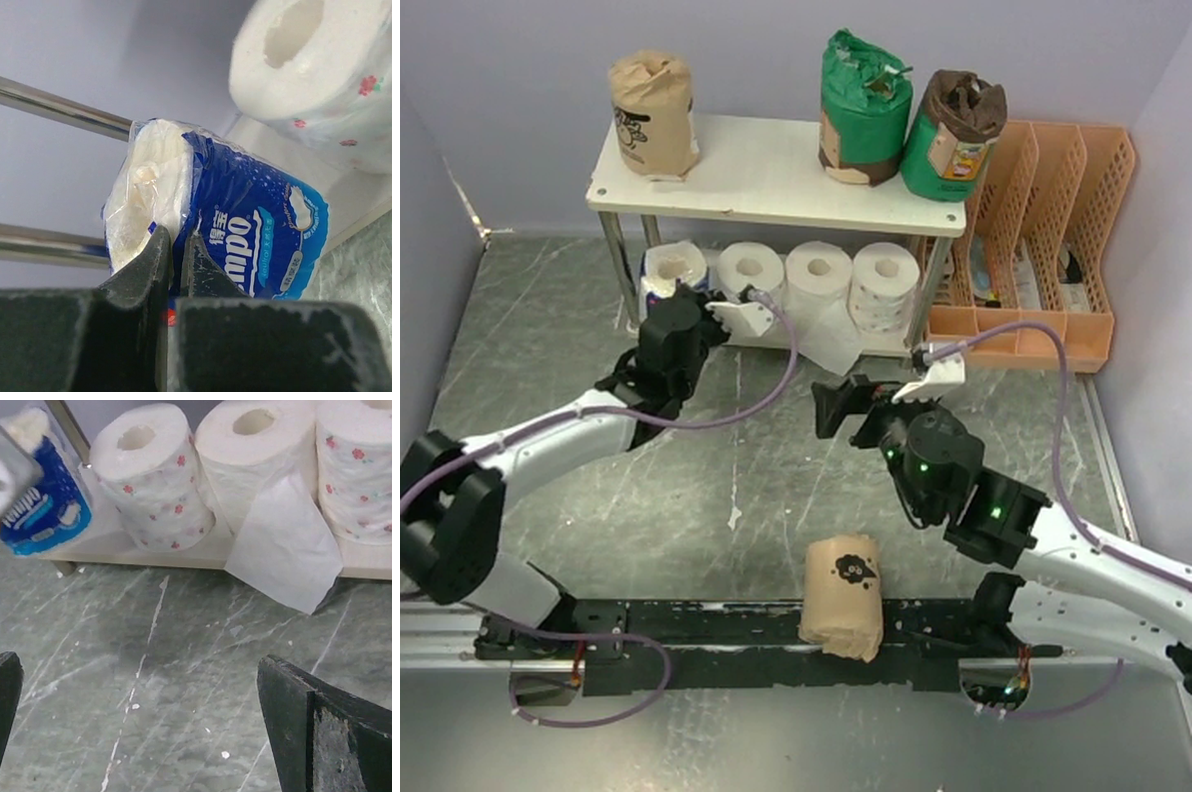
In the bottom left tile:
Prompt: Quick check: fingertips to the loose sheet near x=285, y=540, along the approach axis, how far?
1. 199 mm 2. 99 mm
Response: 1

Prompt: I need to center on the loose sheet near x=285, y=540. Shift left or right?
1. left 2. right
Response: 2

